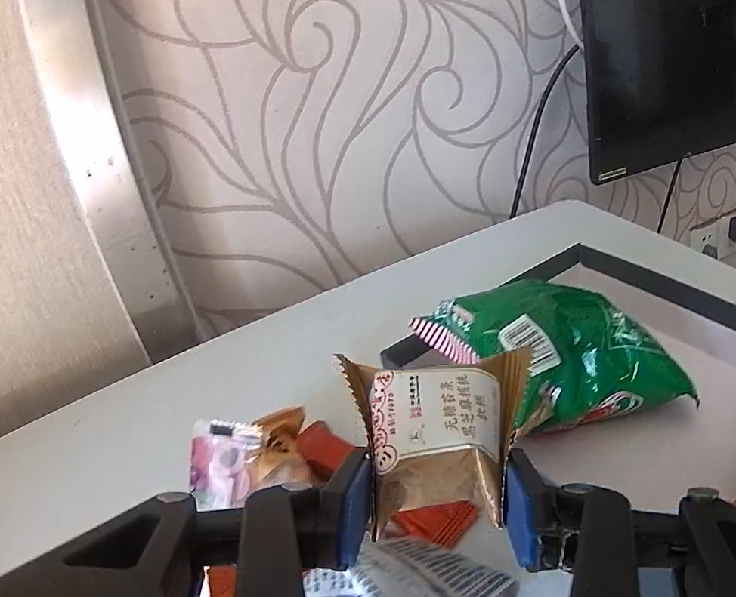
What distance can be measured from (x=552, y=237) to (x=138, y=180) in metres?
0.364

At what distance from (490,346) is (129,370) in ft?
1.230

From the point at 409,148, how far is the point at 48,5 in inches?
15.24

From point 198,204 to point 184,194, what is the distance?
0.018 m

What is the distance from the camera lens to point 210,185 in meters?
0.524

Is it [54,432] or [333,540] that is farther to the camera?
[54,432]

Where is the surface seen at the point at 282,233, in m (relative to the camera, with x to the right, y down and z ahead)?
(-0.087, -0.066, 0.573)

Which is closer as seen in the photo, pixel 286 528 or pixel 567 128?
pixel 286 528

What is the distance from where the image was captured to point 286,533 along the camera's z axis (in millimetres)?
86

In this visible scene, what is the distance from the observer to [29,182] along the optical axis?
0.407m

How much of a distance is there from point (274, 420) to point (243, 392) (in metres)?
0.110

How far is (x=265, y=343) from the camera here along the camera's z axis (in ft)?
1.421

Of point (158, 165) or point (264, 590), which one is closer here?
point (264, 590)

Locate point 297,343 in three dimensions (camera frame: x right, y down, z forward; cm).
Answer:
(-5.3, 3.3, 42.4)

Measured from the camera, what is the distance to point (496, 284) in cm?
43.7

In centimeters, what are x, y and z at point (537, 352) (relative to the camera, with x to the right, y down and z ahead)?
(7.3, 2.3, 23.7)

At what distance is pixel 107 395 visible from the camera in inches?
16.51

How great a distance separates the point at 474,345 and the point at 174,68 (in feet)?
1.239

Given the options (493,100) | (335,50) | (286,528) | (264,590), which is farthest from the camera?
(493,100)

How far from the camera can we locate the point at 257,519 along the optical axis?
0.091 metres

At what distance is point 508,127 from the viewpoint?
24.31 inches

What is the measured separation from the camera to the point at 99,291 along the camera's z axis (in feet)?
1.530

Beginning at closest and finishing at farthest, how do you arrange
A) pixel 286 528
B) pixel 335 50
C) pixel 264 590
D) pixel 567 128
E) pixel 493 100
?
1. pixel 264 590
2. pixel 286 528
3. pixel 335 50
4. pixel 493 100
5. pixel 567 128
